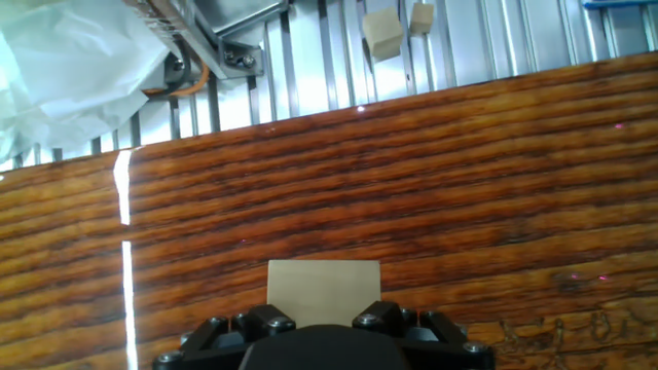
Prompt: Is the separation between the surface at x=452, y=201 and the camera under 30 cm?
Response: Nope.

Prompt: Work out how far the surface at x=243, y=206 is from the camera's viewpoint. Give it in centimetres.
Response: Roughly 45.1 cm from the viewpoint.

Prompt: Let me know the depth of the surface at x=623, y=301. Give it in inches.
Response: Estimated at 17.0 in.

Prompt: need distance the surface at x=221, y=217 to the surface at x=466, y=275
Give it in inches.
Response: Somewhere around 9.4 in.

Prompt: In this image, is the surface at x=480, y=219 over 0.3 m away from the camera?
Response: Yep.

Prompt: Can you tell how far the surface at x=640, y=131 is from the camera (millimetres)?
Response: Close to 450 mm.

